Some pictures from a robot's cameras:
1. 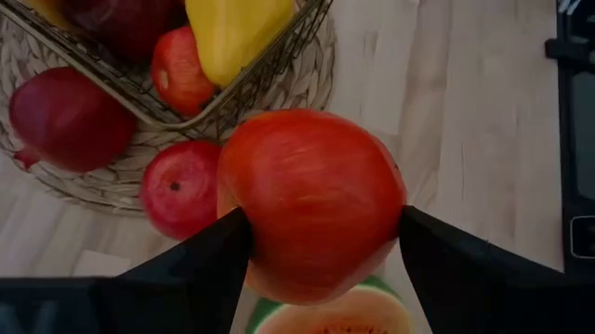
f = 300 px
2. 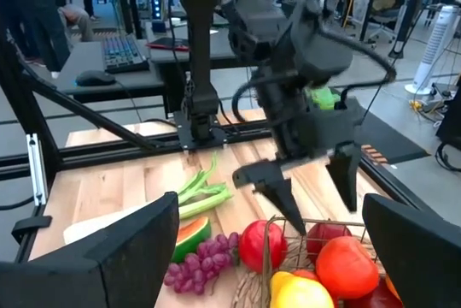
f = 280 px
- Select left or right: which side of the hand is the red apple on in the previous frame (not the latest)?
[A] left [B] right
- A
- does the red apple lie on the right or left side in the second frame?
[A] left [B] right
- B
